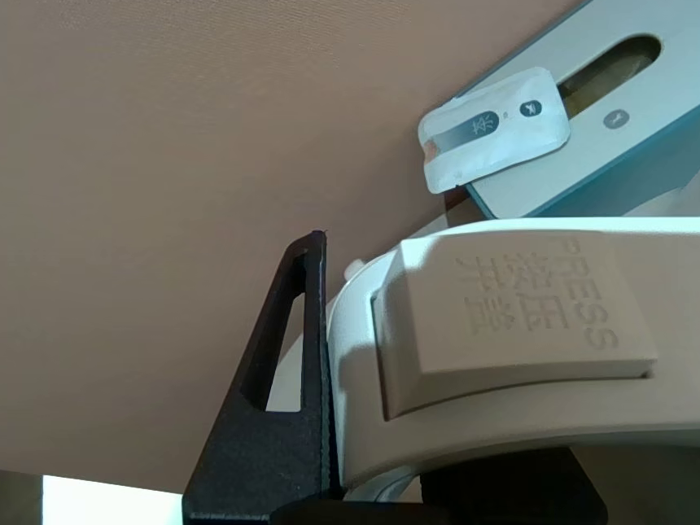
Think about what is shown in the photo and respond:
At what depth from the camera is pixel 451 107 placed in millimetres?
358

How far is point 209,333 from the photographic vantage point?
1.515 feet

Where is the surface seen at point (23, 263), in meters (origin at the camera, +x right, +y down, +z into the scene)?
(-0.219, 0.000, 0.341)

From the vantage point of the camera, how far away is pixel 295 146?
1.157 feet

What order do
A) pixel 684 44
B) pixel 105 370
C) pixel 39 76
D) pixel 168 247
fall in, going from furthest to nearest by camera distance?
pixel 105 370
pixel 168 247
pixel 684 44
pixel 39 76

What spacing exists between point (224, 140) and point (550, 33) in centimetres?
21.9

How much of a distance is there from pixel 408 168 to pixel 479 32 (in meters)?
0.104

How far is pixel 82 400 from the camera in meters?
0.470

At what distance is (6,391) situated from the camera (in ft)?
1.400

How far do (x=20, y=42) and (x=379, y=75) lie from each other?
0.199m

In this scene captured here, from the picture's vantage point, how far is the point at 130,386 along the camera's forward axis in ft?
1.570

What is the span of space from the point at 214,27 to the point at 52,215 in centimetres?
15.6

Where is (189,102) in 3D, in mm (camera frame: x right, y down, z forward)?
(-93, -93, 304)

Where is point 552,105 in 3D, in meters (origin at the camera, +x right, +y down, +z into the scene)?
(0.118, -0.092, 0.320)

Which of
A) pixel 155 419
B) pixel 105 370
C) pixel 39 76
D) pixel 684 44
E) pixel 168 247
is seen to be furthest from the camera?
pixel 155 419

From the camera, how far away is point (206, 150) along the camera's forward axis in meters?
0.330

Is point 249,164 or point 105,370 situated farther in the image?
point 105,370

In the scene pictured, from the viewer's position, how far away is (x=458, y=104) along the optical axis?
14.00 inches

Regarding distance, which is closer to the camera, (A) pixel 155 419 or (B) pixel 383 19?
(B) pixel 383 19

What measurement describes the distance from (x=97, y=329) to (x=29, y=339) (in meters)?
0.049

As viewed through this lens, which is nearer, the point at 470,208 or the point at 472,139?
the point at 472,139

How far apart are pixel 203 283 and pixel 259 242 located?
0.057 m

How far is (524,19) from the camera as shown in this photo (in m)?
0.345
